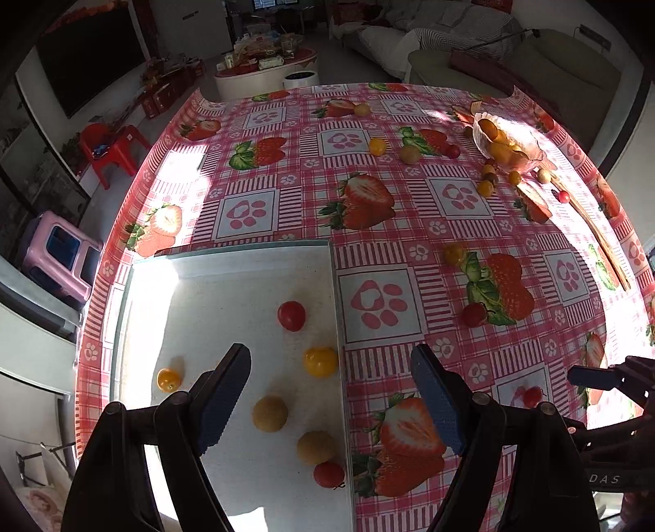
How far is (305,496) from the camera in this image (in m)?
0.139

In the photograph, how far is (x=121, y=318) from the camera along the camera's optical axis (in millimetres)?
180

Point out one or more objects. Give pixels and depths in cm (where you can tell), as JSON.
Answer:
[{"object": "pale sofa", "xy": [459, 45]}, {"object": "pink checked oilcloth", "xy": [381, 254], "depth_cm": 23.4}, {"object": "low round coffee table", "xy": [266, 72], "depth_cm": 112.4}, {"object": "large dark television", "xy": [90, 57]}, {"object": "pink plastic stool", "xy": [62, 254]}]

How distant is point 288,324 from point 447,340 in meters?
0.132

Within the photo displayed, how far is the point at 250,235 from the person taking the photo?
0.253 metres

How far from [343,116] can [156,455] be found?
1.689 ft

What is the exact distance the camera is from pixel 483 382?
6.82 inches

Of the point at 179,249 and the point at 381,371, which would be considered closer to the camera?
the point at 381,371

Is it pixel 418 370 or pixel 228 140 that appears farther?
pixel 228 140

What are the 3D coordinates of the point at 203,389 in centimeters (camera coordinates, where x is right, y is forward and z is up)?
(-4.4, 7.3, -3.8)

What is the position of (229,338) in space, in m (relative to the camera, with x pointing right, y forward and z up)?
(-0.086, 0.200, -0.050)

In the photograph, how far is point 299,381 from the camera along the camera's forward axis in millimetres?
183

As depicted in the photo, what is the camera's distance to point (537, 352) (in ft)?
0.579

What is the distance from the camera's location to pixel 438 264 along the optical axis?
0.742 ft

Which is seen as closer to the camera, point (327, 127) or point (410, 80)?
point (327, 127)

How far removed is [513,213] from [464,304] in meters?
0.161

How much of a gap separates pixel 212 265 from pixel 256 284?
47 mm

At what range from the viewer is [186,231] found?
10.38 inches
